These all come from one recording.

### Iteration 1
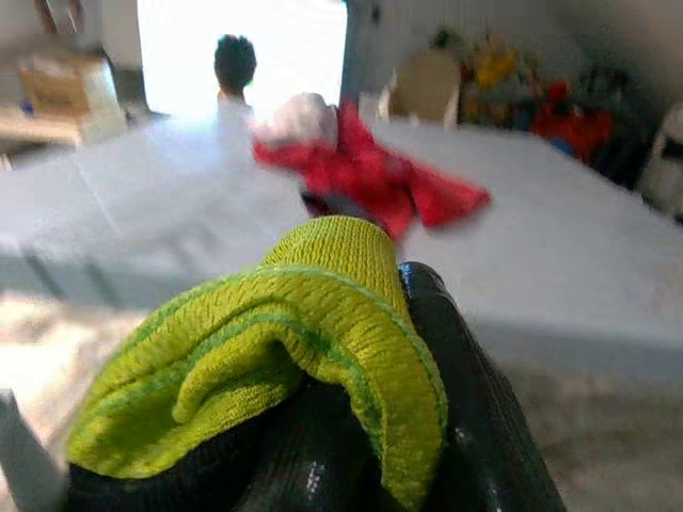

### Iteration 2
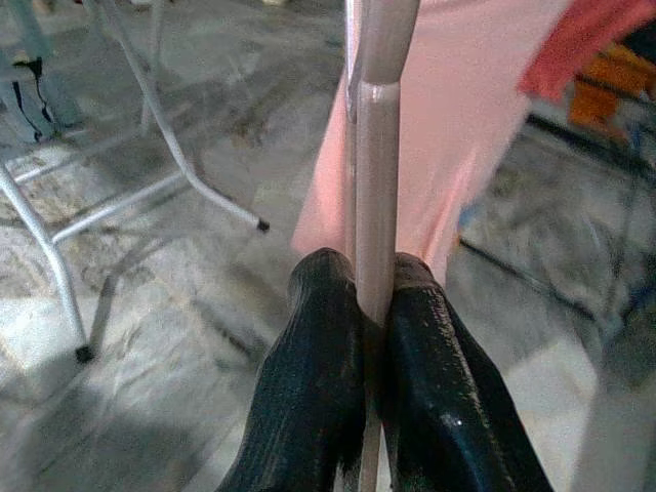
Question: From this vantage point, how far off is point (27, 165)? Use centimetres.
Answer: Around 117.2 centimeters.

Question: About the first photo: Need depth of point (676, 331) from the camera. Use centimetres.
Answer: I'd estimate 31.6 centimeters.

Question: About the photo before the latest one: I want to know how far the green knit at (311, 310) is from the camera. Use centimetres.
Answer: Estimated at 5.4 centimeters.

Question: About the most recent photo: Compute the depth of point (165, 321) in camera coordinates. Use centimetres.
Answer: Roughly 92.2 centimeters from the viewpoint.

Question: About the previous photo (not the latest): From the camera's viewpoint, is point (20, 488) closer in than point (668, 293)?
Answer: No.

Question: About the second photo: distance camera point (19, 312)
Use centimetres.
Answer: 89.6 centimeters, roughly.

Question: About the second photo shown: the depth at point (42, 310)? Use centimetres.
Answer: Around 90.5 centimeters.

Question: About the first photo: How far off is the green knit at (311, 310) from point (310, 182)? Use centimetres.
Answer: Approximately 46.3 centimeters.

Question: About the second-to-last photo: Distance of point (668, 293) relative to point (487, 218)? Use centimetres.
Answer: My estimate is 17.6 centimeters.

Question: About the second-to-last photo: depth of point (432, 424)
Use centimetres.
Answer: Looks like 5.4 centimeters.

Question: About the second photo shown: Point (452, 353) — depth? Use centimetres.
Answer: It's roughly 6.0 centimeters from the lens.

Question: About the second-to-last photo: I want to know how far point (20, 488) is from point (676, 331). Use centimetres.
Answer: Roughly 109.0 centimeters in a straight line.

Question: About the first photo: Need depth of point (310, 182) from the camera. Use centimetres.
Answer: Roughly 50.8 centimeters from the viewpoint.

